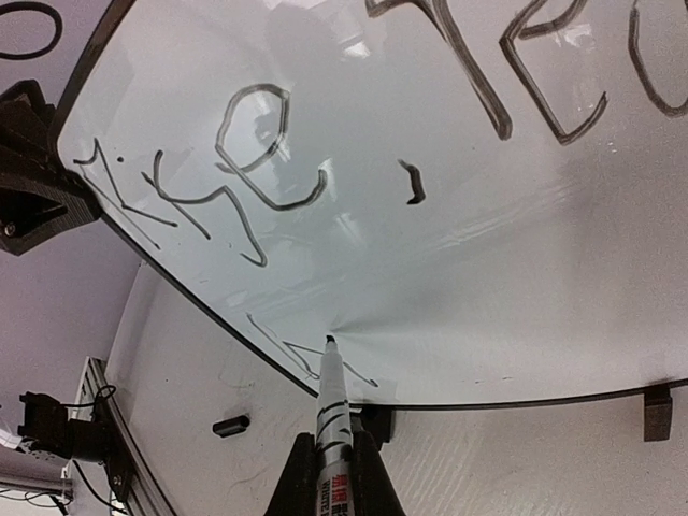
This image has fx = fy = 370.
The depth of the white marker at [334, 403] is 0.105 m.
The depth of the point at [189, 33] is 0.070 m.
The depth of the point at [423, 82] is 0.067 m.
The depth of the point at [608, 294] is 0.093 m.
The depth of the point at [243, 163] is 0.097 m.
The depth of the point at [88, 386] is 0.556 m.
